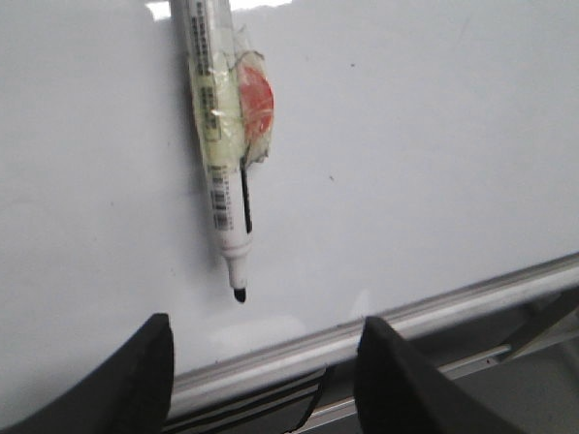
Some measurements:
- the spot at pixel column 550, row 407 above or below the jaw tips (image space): below
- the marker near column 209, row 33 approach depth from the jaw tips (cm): 7
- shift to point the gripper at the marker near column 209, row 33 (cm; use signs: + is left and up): 2, 7
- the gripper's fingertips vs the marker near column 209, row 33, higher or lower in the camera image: lower
